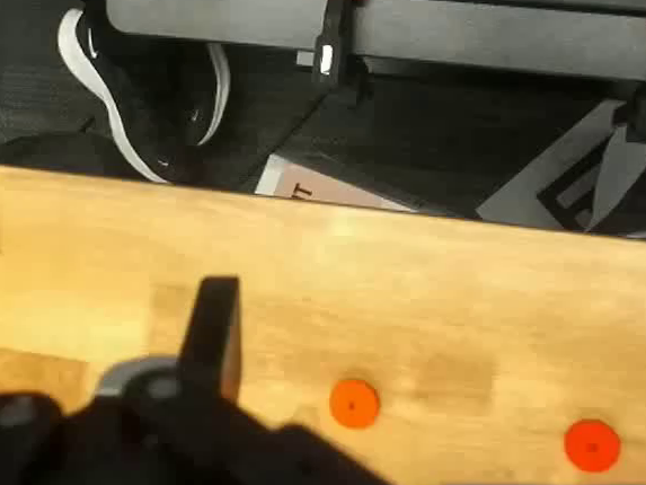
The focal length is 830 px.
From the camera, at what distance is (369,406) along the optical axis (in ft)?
2.031

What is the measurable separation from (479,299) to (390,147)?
0.818m

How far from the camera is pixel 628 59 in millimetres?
558

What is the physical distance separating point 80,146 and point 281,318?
92.5cm

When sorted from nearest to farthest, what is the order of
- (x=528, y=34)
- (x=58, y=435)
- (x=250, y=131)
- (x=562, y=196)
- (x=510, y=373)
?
(x=58, y=435) < (x=528, y=34) < (x=510, y=373) < (x=562, y=196) < (x=250, y=131)

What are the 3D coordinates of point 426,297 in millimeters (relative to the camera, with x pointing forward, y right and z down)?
(612, 76, 40)

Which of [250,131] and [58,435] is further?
[250,131]

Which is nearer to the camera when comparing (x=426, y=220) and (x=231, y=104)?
(x=426, y=220)

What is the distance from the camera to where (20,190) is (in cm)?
67.2

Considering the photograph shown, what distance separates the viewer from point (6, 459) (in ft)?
0.322

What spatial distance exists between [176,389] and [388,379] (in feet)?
1.705

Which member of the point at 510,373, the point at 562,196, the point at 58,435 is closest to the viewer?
the point at 58,435

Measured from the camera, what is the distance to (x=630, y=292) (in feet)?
1.919

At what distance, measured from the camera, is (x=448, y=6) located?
1.894ft

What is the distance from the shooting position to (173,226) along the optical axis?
64.6cm

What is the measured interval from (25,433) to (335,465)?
4.0 centimetres

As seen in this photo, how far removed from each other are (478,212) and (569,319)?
0.793 metres

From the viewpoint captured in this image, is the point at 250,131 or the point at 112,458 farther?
the point at 250,131

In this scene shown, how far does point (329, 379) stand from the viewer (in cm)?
63.2

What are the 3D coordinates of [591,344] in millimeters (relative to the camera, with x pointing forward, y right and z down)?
(593, 190, 72)

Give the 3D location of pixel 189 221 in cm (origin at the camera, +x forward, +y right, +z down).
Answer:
(64.3, -10.4, -1.6)

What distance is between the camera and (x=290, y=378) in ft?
2.092

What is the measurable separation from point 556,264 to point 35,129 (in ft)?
3.847
